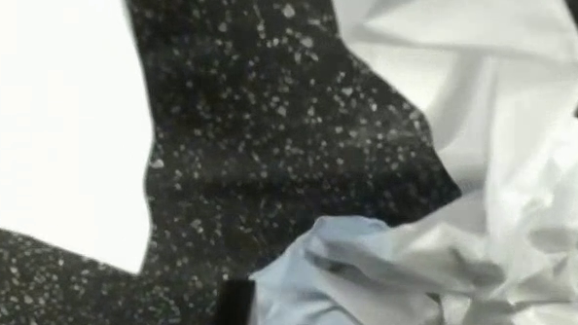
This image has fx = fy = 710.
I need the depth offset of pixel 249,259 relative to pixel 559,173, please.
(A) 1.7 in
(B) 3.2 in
A
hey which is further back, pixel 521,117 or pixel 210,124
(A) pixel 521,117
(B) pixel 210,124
B
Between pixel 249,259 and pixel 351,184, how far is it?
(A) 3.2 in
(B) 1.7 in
B
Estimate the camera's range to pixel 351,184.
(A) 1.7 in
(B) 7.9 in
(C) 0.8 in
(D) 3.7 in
B
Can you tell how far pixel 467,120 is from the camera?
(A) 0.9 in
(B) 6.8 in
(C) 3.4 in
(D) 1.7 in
B
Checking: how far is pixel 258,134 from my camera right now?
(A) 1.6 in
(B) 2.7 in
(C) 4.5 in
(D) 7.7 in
D
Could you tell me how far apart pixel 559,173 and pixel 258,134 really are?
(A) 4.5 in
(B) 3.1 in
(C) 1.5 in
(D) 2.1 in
B
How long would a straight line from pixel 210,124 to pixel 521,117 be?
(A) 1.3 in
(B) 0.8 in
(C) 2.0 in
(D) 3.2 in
D
